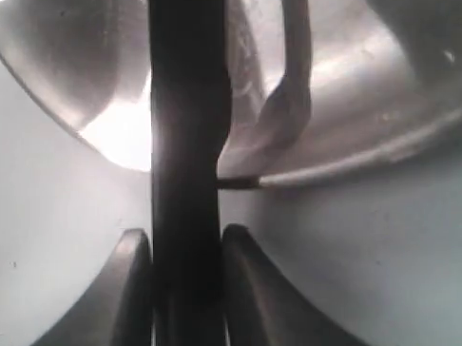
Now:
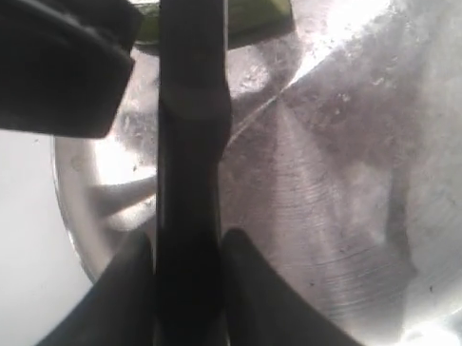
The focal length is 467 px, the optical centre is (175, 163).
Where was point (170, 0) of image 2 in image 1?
out of view
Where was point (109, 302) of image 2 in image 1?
on the gripper
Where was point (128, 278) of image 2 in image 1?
on the gripper
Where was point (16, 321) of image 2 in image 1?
out of view
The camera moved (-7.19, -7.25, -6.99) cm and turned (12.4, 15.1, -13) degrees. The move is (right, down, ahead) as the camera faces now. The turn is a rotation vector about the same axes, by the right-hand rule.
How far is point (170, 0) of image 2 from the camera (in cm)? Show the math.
Same point in image 1: out of view, so can't triangulate
Estimated depth ≈ 12.1 cm
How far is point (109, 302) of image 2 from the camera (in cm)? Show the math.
Same point in image 1: it moves with the camera, so can't triangulate
Estimated depth ≈ 8.2 cm
